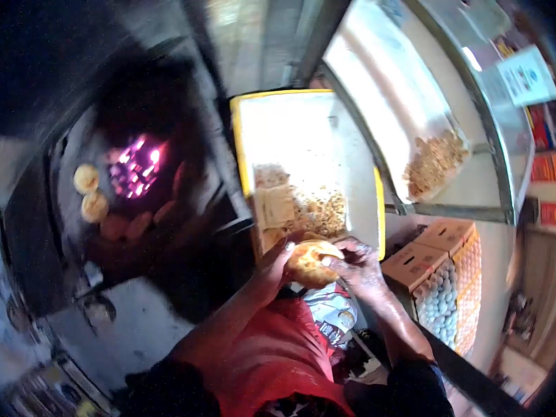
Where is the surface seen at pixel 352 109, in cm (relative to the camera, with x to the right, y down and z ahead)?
(22.1, -28.8, 55.0)

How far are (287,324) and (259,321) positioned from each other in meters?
0.089

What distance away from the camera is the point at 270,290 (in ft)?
1.197

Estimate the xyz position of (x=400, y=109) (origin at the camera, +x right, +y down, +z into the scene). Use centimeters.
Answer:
(41.7, -33.0, 57.7)

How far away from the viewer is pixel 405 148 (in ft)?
1.850

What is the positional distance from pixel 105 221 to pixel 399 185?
2.975ft

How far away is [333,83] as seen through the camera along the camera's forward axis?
21.35 inches

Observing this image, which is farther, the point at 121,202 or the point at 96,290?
the point at 96,290

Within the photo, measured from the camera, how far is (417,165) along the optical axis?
578 mm

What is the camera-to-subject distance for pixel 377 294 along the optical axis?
30.8 cm

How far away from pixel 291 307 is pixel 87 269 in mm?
701

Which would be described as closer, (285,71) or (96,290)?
(285,71)

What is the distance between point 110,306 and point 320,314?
1.285 metres

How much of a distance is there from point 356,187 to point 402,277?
52.5 cm

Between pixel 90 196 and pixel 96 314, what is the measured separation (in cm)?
103.1

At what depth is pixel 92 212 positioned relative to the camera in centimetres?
47.7

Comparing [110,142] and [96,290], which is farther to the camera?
[96,290]

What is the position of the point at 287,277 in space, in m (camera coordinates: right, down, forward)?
(0.020, 0.135, 0.402)

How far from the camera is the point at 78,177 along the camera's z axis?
1.505ft

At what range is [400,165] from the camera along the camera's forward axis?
1.844 feet

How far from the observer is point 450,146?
1.901 ft
